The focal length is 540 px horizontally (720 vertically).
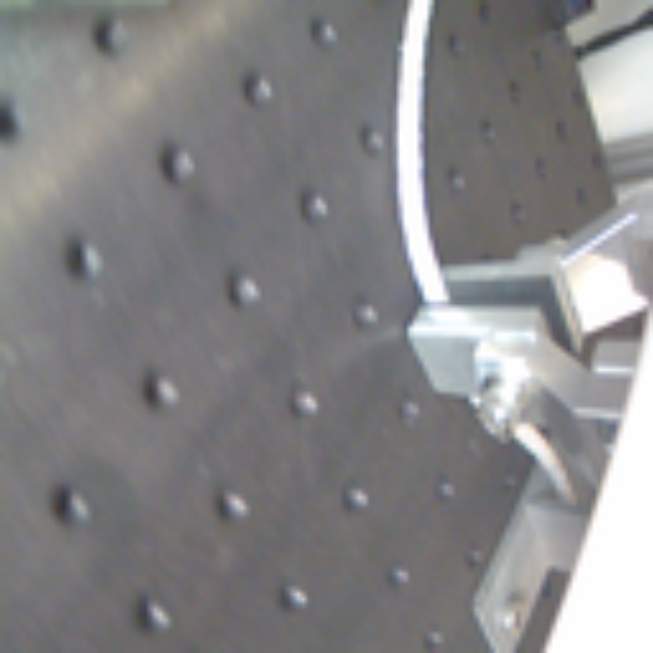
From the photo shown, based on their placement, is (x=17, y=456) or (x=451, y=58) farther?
(x=451, y=58)

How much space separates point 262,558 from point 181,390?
0.03 meters

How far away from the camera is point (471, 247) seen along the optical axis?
0.529 ft

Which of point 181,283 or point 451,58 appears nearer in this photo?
point 181,283

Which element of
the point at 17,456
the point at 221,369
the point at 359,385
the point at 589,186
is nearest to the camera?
the point at 17,456

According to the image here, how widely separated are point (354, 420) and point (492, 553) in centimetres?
7.1

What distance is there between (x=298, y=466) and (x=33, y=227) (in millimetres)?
69

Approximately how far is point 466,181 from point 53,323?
0.397 ft

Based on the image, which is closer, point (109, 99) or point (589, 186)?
point (109, 99)

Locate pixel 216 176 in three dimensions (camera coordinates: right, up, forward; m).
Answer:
(-0.022, 0.024, 0.111)

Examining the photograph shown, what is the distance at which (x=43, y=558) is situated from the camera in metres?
0.09

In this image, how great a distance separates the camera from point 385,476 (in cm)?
13.8

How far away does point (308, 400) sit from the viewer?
0.413ft

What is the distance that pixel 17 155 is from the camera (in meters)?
0.09

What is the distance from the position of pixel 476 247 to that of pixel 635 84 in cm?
89.2

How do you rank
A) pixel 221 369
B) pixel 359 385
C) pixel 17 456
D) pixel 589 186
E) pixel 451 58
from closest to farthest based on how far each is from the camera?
pixel 17 456 < pixel 221 369 < pixel 359 385 < pixel 451 58 < pixel 589 186

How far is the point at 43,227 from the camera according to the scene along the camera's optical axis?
0.09 meters

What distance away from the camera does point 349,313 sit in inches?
5.20

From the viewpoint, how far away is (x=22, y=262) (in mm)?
87

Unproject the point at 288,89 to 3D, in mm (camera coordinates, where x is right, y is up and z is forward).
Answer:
(-8, 42, 121)

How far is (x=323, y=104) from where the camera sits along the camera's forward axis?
128 millimetres

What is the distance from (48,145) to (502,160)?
0.14 m

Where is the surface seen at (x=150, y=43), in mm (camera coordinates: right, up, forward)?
(-35, 44, 101)
